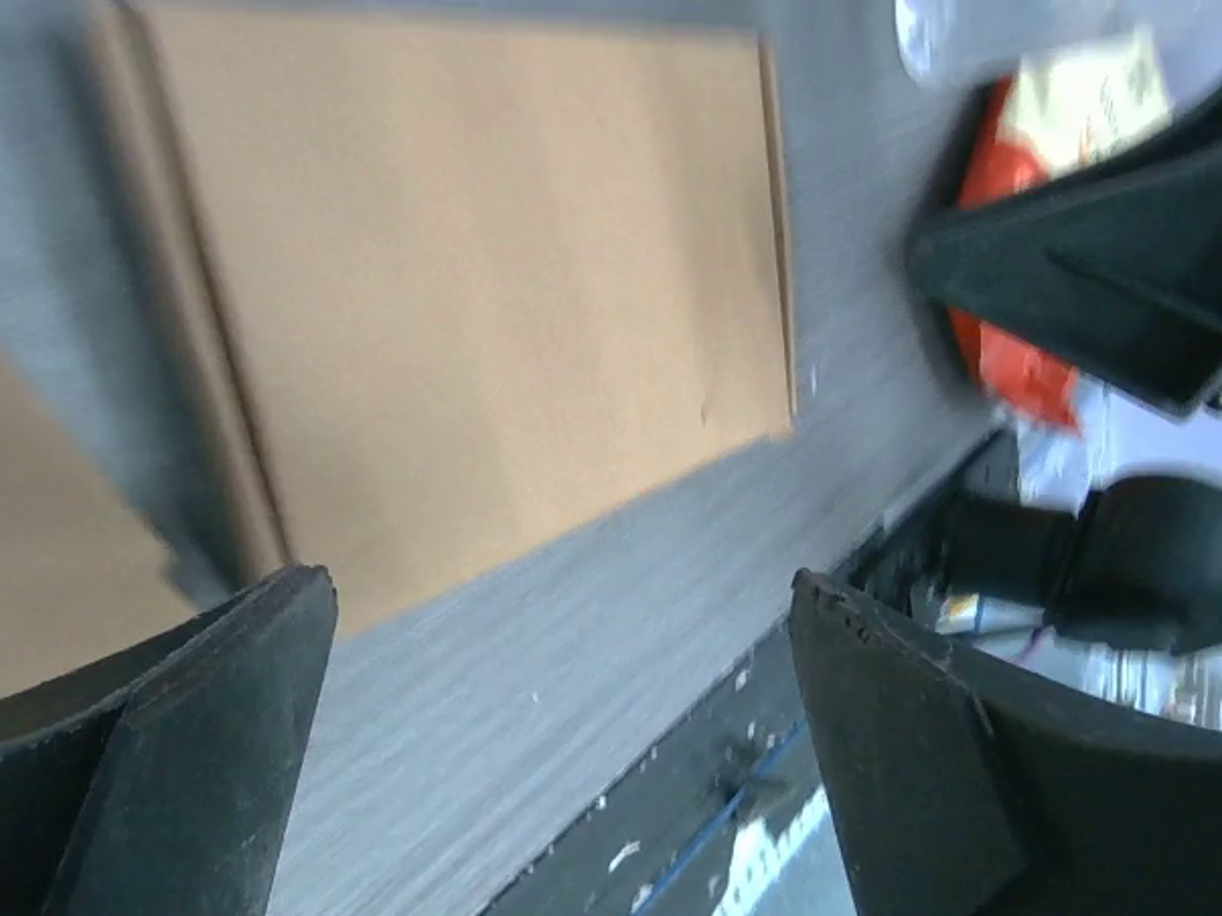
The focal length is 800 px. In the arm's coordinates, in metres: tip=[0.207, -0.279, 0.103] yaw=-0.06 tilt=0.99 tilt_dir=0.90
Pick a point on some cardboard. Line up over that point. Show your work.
Cardboard: at (469, 254)
Going straight down, the gripper lands at: (400, 543)
Error right in the image: about 0.019 m
Error up in the image: about 0.070 m
Image right, in the arm's axes = (cos(yaw), sin(yaw)) = (cos(-0.06), sin(-0.06)) = (0.998, -0.060)
Image up, in the arm's axes = (-sin(yaw), cos(yaw)) = (0.060, 0.998)
Move = error right * image right + error up * image up = 0.019 * (0.998, -0.060) + 0.070 * (0.060, 0.998) = (0.023, 0.069) m
New position = tip + move = (0.207, -0.279) + (0.023, 0.069) = (0.230, -0.210) m
Length of the move = sqrt(0.023^2 + 0.069^2) = 0.073 m
Lined up already (within 0.02 m)? 0.073 >= 0.02, so no
